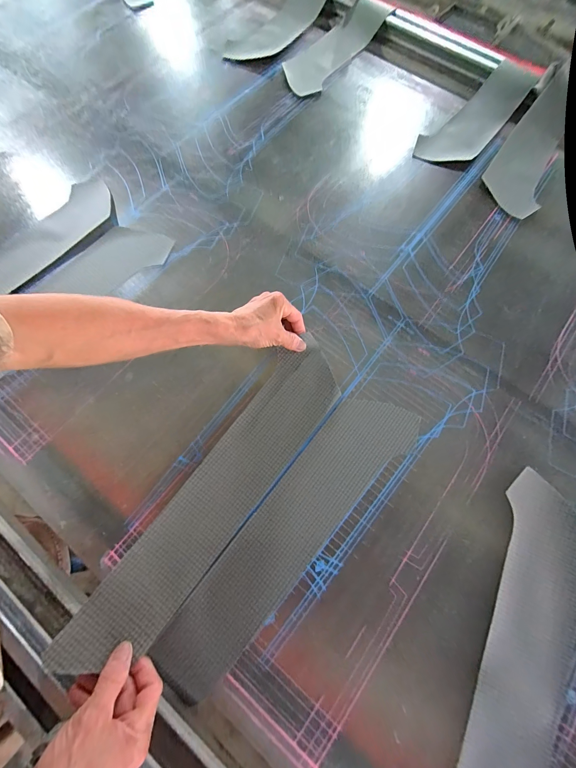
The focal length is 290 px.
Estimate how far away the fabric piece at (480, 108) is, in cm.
59.9
